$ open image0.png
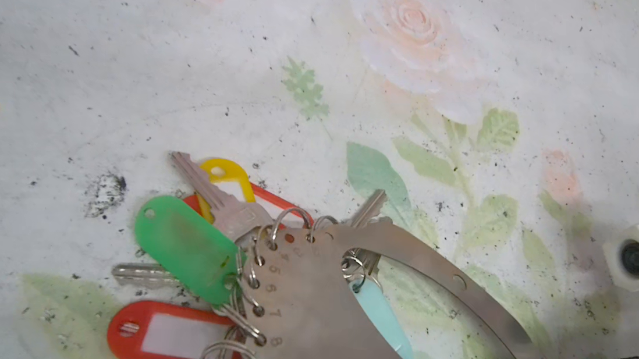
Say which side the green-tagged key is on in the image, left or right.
left

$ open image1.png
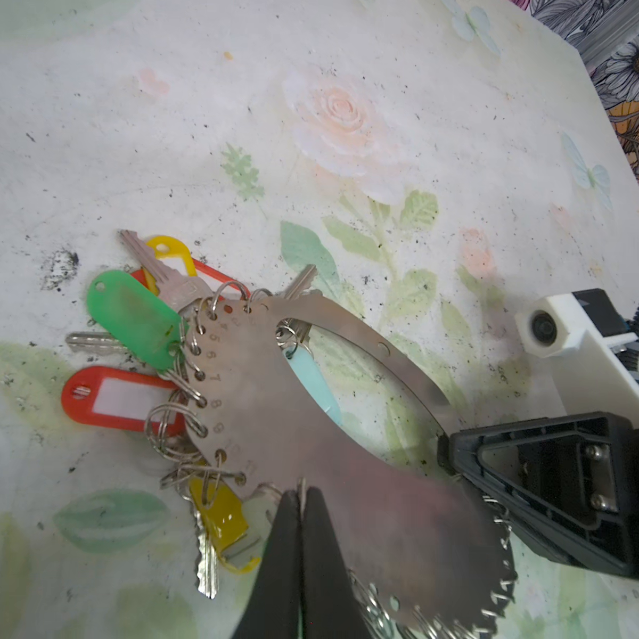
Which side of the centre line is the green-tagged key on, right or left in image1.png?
left

